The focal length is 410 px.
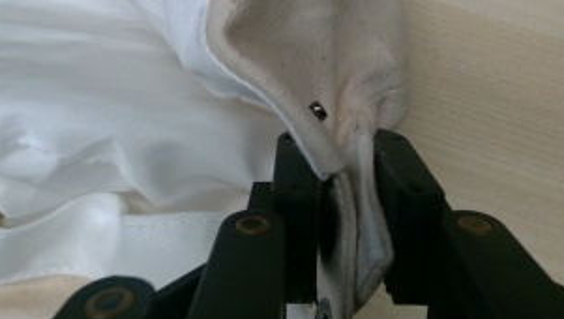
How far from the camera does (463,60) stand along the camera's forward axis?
144 mm

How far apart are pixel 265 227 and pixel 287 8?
0.144ft

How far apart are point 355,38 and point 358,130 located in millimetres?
22

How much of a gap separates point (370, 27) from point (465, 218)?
5.0 centimetres

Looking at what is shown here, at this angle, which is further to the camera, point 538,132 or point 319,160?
point 538,132

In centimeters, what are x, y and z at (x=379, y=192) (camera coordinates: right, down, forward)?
(2.0, 0.7, 8.3)

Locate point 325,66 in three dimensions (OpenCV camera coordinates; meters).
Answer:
(0.009, -0.020, 0.087)

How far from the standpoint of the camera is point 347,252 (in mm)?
77

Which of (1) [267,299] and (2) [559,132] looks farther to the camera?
(2) [559,132]

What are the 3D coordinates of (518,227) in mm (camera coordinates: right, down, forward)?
(90, 26, 151)

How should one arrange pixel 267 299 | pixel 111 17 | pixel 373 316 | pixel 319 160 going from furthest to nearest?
pixel 373 316 → pixel 111 17 → pixel 319 160 → pixel 267 299

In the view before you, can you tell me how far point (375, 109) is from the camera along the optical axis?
0.098 meters

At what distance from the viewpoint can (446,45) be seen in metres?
0.144

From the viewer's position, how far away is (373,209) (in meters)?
0.080

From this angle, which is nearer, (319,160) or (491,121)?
(319,160)

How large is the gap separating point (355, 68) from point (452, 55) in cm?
7.0

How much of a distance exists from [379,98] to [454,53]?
0.064 meters

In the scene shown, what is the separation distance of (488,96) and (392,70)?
67 mm

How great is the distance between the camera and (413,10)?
0.144m

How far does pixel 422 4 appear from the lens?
0.143m

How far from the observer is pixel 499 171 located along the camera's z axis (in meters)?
0.149

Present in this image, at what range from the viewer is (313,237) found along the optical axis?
0.252 ft

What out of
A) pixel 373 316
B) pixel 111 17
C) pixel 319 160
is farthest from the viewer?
pixel 373 316
